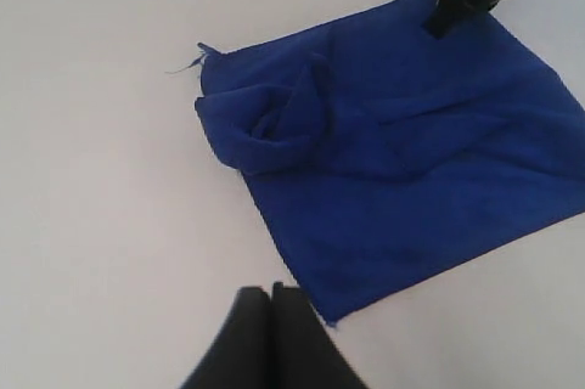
teleop here, will the towel at (422, 162) fit between the pads at 10 centimetres open? Answer yes or no. Answer: no
Checking: how far is the towel at (422, 162) from my camera right now? I need it in cm. Answer: approx. 49.0 centimetres
